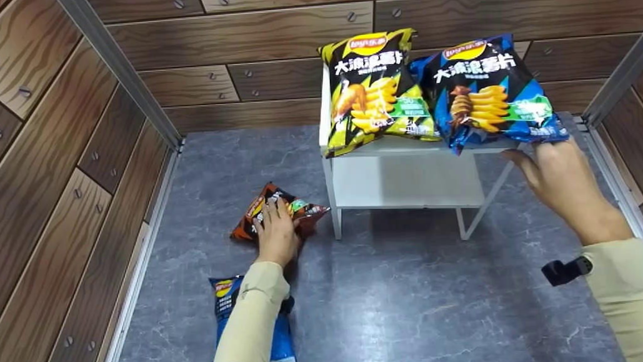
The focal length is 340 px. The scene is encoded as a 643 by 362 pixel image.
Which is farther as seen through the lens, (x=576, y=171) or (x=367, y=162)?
(x=367, y=162)

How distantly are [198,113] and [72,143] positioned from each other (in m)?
0.348

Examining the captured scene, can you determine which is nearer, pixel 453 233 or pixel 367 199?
pixel 367 199

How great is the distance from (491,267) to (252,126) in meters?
0.729

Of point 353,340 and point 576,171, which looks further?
point 353,340

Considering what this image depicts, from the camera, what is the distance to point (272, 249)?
633mm

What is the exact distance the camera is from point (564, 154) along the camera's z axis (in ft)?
1.408

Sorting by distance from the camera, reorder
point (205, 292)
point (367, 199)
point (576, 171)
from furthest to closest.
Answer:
point (205, 292) > point (367, 199) > point (576, 171)

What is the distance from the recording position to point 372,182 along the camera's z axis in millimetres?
677

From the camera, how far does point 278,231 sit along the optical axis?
66.0 cm

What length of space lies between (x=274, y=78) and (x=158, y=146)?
1.337 feet

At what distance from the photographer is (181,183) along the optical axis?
0.929 metres

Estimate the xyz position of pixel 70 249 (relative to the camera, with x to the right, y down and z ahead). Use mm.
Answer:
(-494, 134, 672)

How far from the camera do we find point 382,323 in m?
0.688

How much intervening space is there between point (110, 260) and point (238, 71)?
1.744 feet

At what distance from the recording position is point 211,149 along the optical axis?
982mm

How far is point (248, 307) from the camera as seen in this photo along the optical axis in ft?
1.694

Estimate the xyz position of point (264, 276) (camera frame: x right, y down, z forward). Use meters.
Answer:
(-0.093, 0.156, 0.559)

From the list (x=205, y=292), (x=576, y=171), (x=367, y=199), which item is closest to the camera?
(x=576, y=171)

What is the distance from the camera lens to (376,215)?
811mm

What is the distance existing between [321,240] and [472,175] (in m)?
0.355

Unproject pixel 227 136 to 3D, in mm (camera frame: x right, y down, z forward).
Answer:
(-279, -134, 1008)

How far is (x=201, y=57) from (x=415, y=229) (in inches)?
25.30
